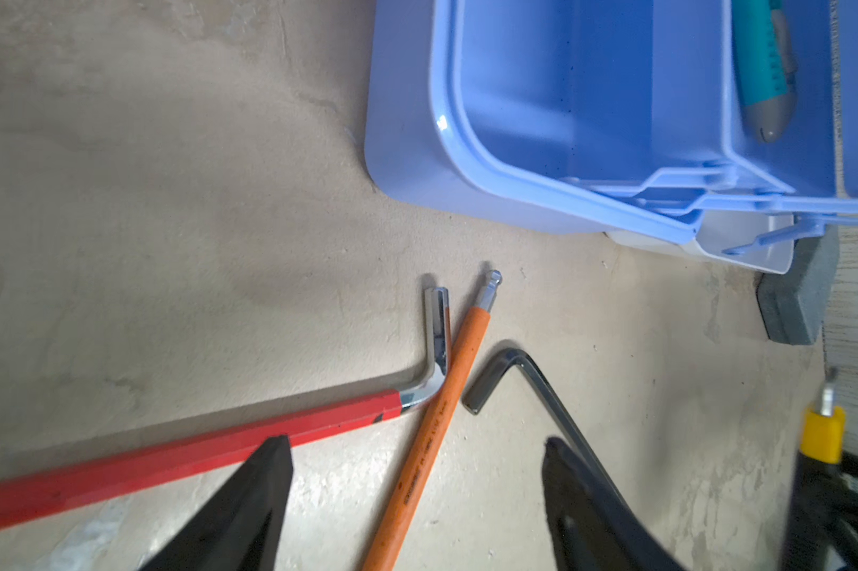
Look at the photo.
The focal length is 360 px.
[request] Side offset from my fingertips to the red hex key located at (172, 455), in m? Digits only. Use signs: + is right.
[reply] -0.077
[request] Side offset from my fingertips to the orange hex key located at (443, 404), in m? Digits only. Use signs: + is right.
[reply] 0.015
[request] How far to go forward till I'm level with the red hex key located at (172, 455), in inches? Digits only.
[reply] 0.6
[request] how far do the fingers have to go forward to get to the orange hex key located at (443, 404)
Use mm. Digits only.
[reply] 57
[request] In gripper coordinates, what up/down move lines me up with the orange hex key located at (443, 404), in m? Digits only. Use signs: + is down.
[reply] 0.044
